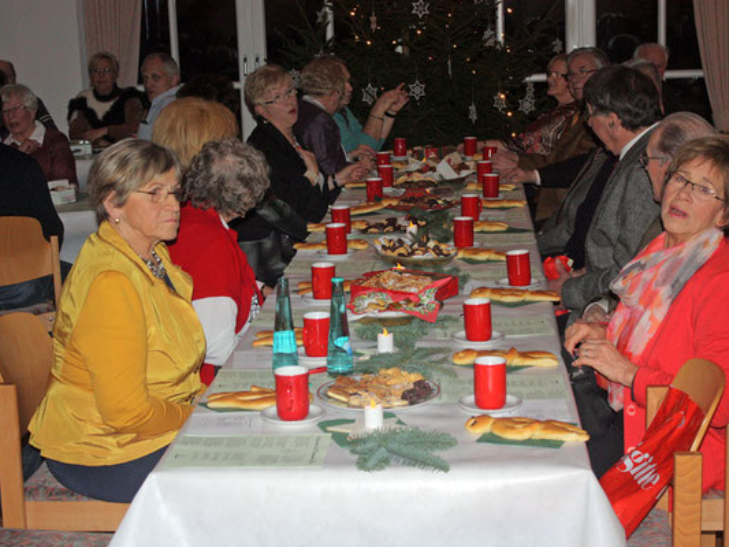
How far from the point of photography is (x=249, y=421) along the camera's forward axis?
1.75 meters

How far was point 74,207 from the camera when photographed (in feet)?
14.4

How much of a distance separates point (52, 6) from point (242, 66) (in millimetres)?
1771

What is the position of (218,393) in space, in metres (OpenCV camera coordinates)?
(-0.30, 0.25, 1.91)

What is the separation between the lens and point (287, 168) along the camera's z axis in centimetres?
421

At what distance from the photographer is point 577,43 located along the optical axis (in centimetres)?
808

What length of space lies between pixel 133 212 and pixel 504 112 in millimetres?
5165

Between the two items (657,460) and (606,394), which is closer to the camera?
(657,460)

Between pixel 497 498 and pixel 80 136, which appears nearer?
pixel 497 498

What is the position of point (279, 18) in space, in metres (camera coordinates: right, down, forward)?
(-0.78, -2.35, 8.48)

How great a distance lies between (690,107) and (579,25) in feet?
4.10

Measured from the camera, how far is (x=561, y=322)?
10.7 ft

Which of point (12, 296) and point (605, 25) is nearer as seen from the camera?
point (12, 296)

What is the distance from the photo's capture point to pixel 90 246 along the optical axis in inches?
83.6

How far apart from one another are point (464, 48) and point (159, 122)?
13.8 feet

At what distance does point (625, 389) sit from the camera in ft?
7.32

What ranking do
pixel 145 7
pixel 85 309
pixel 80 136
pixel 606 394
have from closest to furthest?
pixel 85 309
pixel 606 394
pixel 80 136
pixel 145 7

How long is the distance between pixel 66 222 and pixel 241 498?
3062 millimetres

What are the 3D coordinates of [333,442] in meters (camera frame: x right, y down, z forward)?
(-0.06, 0.30, 1.62)

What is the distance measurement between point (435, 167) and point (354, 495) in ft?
11.7

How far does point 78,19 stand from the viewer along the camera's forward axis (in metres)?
8.38

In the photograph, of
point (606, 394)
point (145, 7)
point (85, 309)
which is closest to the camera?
point (85, 309)

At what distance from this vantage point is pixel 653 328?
2.18m
